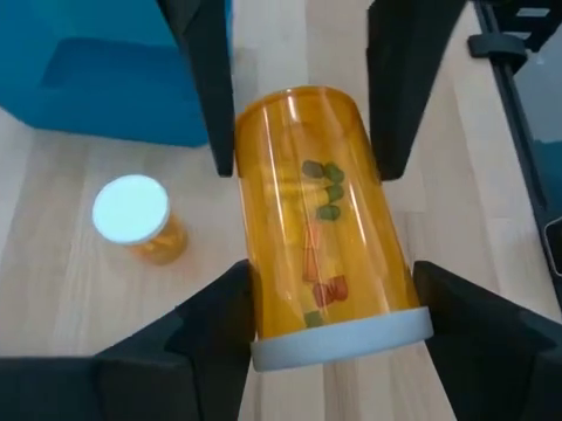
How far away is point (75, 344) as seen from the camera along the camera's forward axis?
10.49 inches

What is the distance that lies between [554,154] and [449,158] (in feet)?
0.329

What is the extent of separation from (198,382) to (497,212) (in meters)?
0.310

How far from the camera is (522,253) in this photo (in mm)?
290

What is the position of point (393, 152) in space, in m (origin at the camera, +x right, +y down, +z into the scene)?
(0.033, -0.017, 0.108)

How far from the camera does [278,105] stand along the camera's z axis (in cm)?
10.0

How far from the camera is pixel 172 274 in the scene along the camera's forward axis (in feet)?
0.937

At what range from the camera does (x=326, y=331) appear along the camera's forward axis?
76 mm

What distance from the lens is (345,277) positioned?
82 mm

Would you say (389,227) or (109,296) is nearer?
(389,227)

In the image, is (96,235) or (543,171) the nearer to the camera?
(96,235)

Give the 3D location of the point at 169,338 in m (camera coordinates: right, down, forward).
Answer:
(-0.019, 0.022, 0.065)

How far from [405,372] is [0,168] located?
35.3cm

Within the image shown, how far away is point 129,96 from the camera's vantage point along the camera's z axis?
0.872 ft

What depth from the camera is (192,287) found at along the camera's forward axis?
0.282m

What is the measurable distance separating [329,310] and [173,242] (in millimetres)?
212

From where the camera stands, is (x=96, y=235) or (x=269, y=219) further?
(x=96, y=235)

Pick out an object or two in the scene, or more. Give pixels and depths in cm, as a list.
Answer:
- orange bottle (324, 234): 8.7 cm
